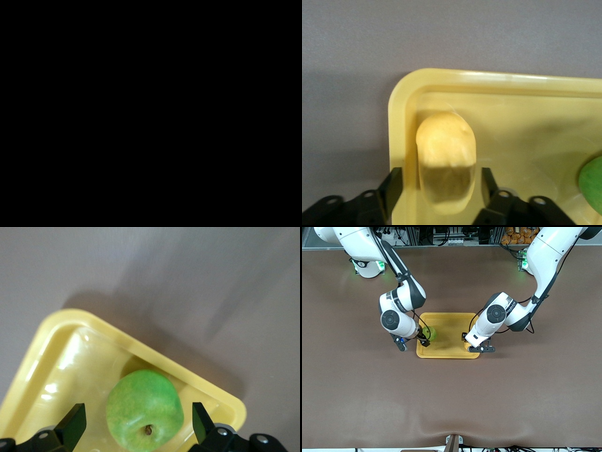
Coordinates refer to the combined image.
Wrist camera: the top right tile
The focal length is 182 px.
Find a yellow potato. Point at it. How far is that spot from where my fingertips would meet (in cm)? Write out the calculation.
Where the fingertips would meet: pixel (441, 183), depth ≈ 16.4 cm
Yellow potato: pixel (446, 159), depth ≈ 14.7 cm
Forward = object depth − fingertip depth = 14.7 − 16.4 = -1.7 cm
Right of the fingertips ≈ 0.5 cm
Down from the fingertips ≈ -2.6 cm
Total distance = √(forward² + right² + down²) = √((-1.7)² + 0.5² + (-2.6)²) = 3.1 cm
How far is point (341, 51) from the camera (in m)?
0.16
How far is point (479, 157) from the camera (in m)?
0.20
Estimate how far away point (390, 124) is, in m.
0.17
